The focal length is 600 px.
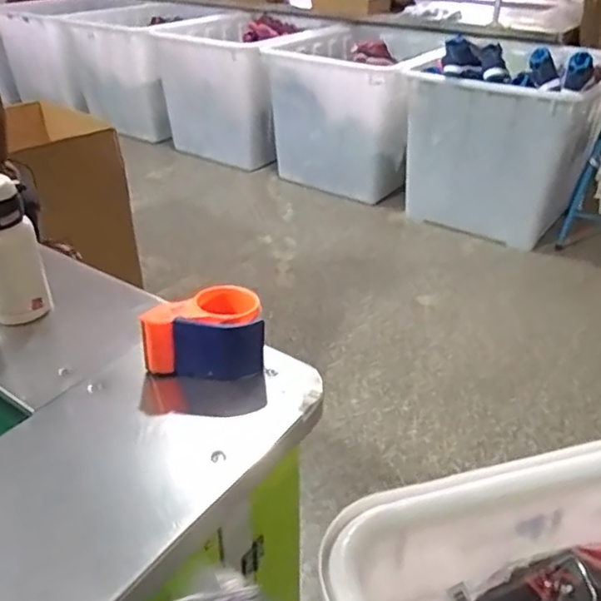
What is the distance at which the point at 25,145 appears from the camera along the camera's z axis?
1696 millimetres

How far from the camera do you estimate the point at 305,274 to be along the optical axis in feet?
7.67

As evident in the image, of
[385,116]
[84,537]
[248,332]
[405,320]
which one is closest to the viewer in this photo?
[84,537]

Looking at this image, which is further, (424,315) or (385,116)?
(385,116)

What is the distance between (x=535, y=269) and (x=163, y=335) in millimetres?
2057

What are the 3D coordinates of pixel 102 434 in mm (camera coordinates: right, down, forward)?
(-214, 145, 646)

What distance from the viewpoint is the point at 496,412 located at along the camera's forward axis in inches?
67.36

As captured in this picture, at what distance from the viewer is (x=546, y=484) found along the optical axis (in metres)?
0.67

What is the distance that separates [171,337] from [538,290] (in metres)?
1.91

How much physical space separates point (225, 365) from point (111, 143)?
4.398ft

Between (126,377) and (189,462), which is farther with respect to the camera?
(126,377)

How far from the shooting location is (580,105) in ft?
7.26

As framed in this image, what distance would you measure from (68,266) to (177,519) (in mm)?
488

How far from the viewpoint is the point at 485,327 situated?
206.6 cm

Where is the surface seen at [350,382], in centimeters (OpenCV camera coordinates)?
(15.2, 24.7, 179.7)

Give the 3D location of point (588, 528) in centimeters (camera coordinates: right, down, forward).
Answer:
(33.8, 26.8, 70.0)

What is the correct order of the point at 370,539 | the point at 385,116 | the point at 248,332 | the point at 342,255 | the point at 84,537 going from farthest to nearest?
the point at 385,116
the point at 342,255
the point at 248,332
the point at 370,539
the point at 84,537

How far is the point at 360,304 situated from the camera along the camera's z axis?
2.14 m

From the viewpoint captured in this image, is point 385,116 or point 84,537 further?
point 385,116

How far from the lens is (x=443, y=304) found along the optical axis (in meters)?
2.19

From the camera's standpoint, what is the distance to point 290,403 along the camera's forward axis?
0.68 metres

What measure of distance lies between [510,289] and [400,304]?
46.9 cm

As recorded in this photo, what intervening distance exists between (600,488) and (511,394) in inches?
44.27
